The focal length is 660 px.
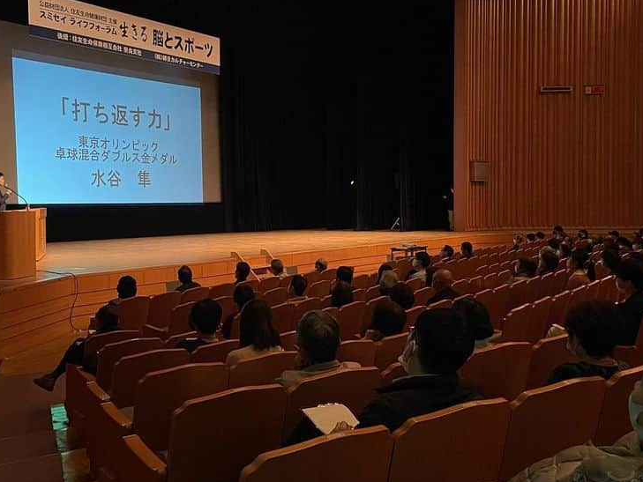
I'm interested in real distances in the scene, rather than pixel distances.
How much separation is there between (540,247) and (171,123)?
6.57 metres

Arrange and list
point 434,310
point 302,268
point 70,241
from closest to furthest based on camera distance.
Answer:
1. point 434,310
2. point 302,268
3. point 70,241

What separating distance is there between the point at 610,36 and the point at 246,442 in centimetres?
1379

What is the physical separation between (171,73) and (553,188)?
25.6 feet

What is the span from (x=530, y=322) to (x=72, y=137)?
312 inches

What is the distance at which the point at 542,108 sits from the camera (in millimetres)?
13622

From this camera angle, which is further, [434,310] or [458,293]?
[458,293]

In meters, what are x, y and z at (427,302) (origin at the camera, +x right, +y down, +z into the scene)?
(0.68, 0.40, 4.38)

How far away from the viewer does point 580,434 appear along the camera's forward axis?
1902 millimetres

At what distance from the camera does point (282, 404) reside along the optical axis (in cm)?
190

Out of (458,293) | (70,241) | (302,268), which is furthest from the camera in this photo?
(70,241)

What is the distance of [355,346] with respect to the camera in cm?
278

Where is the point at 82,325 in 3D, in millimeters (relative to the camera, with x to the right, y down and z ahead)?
(-2331, 827, 6300)

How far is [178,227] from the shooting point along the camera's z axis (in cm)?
1277

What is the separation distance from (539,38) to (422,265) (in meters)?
9.06

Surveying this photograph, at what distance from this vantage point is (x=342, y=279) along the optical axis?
5.17 meters

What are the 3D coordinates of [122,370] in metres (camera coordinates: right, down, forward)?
(-0.82, 0.53, 2.67)

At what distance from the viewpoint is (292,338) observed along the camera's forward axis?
3.33 metres

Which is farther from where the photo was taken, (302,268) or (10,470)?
(302,268)

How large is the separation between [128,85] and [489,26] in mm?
7330

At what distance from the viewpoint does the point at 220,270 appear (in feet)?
26.4

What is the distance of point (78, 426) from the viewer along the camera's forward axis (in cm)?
309
